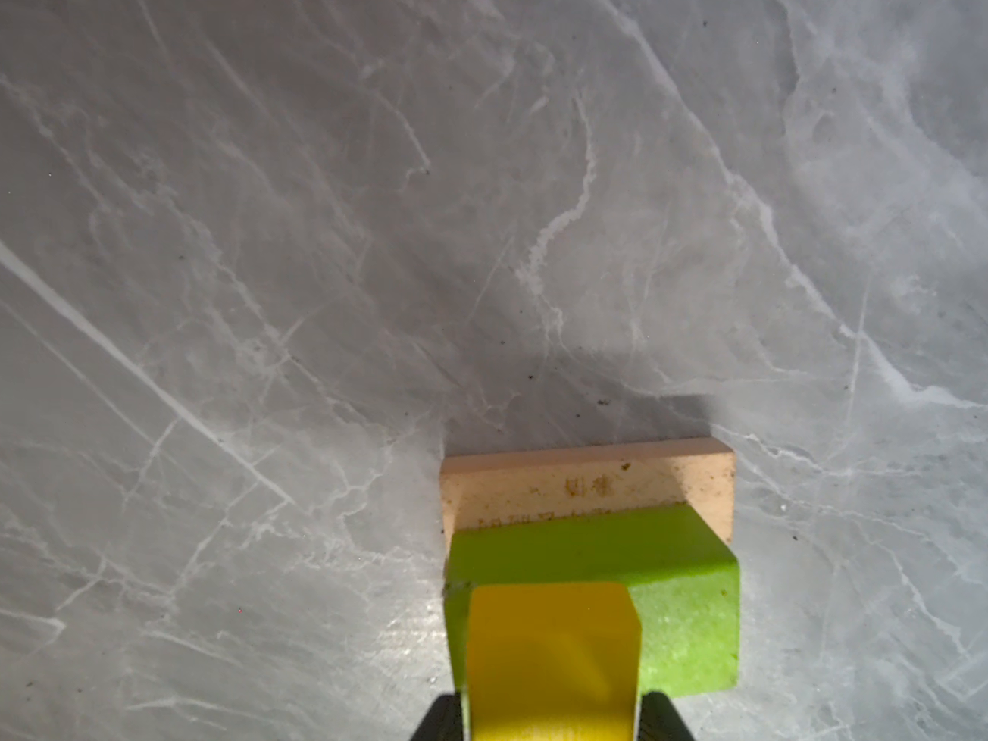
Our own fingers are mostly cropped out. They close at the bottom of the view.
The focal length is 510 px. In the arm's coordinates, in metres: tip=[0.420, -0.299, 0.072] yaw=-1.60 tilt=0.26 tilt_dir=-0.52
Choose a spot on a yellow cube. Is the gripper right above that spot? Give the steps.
Yellow cube: at (552, 664)
Where the gripper would land: (548, 727)
Gap right in the picture ≈ 0.000 m
Gap up in the picture ≈ 0.017 m
Picture right, in the arm's axes = (cos(yaw), sin(yaw)) = (cos(-1.60), sin(-1.60)) = (-0.029, -1.000)
Picture up, in the arm's axes = (-sin(yaw), cos(yaw)) = (1.000, -0.029)
Move = gap right · picture right + gap up · picture up = 0.000 · (-0.029, -1.000) + 0.017 · (1.000, -0.029) = (0.017, 0.000) m
Goal = tip + move = (0.420, -0.299) + (0.017, 0.000) = (0.437, -0.299) m
Distance to move = √(0.017² + 0.000²) = 0.017 m
Lined up (within 0.02 m)? 0.017 < 0.02, so yes
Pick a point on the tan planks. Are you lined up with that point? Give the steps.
Tan planks: at (552, 478)
Where the gripper would land: (548, 727)
Gap right in the picture ≈ 0.006 m
Gap up in the picture ≈ 0.032 m
Picture right, in the arm's axes = (cos(yaw), sin(yaw)) = (cos(-1.60), sin(-1.60)) = (-0.029, -1.000)
Picture up, in the arm's axes = (-sin(yaw), cos(yaw)) = (1.000, -0.029)
Move = gap right · picture right + gap up · picture up = 0.006 · (-0.029, -1.000) + 0.032 · (1.000, -0.029) = (0.032, -0.007) m
Goal = tip + move = (0.420, -0.299) + (0.032, -0.007) = (0.452, -0.306) m
Distance to move = √(0.032² + (-0.007)²) = 0.033 m
Lined up (within 0.02 m)? 0.033 ≥ 0.02, so no
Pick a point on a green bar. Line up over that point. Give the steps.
Green bar: at (689, 617)
Where the gripper would land: (548, 727)
Gap right in the picture ≈ 0.030 m
Gap up in the picture ≈ 0.013 m
Picture right, in the arm's axes = (cos(yaw), sin(yaw)) = (cos(-1.60), sin(-1.60)) = (-0.029, -1.000)
Picture up, in the arm's axes = (-sin(yaw), cos(yaw)) = (1.000, -0.029)
Move = gap right · picture right + gap up · picture up = 0.030 · (-0.029, -1.000) + 0.013 · (1.000, -0.029) = (0.012, -0.030) m
Goal = tip + move = (0.420, -0.299) + (0.012, -0.030) = (0.432, -0.329) m
Distance to move = √(0.012² + (-0.030)²) = 0.032 m
Lined up to begin with (within 0.02 m)? 0.032 ≥ 0.02, so no
